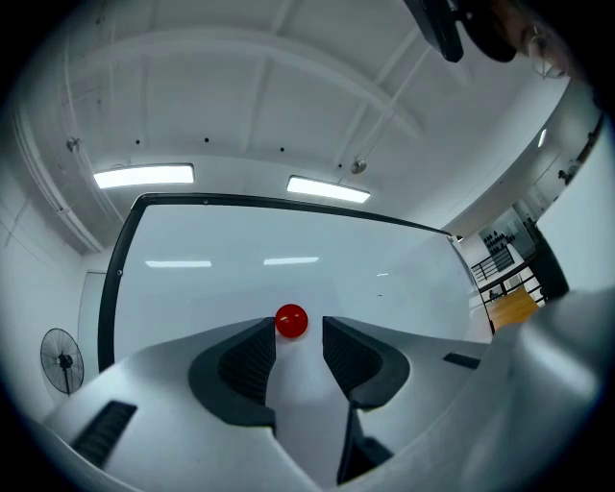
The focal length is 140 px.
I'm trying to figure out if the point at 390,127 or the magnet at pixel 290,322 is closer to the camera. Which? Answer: magnet at pixel 290,322
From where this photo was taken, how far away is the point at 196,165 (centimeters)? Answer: 160.2
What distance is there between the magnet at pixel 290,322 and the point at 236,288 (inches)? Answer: 2.3
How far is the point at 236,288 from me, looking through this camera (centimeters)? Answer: 12.5
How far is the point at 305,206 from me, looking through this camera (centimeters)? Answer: 22.7
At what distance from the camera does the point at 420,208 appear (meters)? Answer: 2.383
